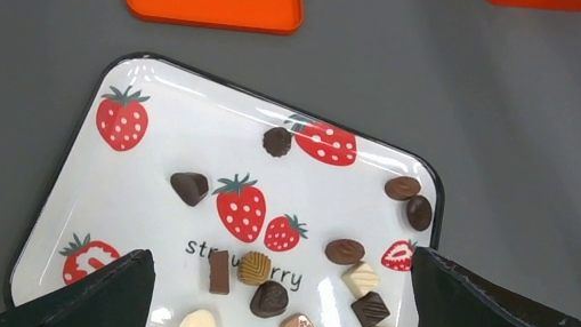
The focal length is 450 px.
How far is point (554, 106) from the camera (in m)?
0.56
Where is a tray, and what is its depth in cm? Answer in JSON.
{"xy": [148, 214], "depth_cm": 38.7}
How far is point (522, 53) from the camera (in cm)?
57.1
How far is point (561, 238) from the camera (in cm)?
50.1
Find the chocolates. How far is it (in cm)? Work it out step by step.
Pixel: (269, 297)
Edges: (262, 317), (278, 284)
Span in the image = √((278 - 262)² + (317 - 284)²) = 37 px
Real span ≈ 3.1 cm
Distance = focal length · real span / span in the image = 450 · 3.1 / 37 = 37.7 cm
